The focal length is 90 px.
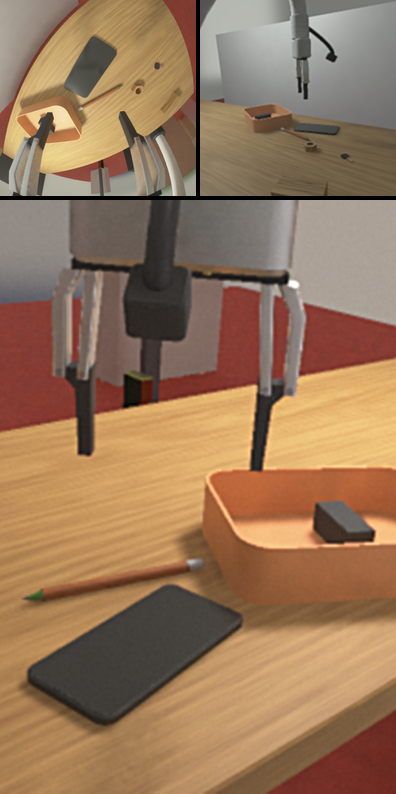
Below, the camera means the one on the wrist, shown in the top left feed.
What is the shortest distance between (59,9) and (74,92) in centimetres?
75.1

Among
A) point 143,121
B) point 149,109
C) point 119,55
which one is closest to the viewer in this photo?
point 119,55

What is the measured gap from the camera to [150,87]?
0.894 feet

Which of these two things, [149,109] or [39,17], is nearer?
[149,109]

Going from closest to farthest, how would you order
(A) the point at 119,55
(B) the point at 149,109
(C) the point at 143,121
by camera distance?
(A) the point at 119,55 → (B) the point at 149,109 → (C) the point at 143,121

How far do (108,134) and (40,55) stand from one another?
1.189ft

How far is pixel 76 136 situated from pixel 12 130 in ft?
1.159

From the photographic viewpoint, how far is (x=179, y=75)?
26.2 cm

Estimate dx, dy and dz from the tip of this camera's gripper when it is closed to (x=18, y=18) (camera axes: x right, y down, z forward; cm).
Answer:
(-35.4, -42.9, 8.5)

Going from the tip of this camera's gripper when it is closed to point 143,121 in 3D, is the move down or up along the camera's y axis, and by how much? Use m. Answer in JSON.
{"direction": "down", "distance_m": 0.065}

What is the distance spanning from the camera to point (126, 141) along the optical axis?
1.338ft

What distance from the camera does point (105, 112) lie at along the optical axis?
0.300m

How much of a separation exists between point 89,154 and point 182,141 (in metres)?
1.611

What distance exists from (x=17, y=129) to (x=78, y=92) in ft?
1.199

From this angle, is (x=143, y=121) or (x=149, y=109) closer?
(x=149, y=109)

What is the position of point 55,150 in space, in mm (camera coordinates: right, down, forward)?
(-214, 281, 409)

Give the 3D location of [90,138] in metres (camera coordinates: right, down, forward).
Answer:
(-0.028, 0.165, 0.364)

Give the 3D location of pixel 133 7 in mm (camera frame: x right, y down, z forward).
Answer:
(101, -225, 149)

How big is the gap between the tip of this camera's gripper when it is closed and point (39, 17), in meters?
0.688

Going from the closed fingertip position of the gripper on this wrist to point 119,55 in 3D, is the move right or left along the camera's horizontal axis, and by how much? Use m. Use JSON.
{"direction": "right", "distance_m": 0.071}

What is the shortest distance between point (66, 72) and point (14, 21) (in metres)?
0.442

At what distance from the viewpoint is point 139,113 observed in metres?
0.323

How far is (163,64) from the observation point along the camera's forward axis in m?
0.237

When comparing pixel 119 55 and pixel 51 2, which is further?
pixel 51 2

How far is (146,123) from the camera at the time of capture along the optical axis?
0.359 metres

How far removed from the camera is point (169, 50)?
0.214 metres

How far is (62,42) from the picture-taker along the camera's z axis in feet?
0.600
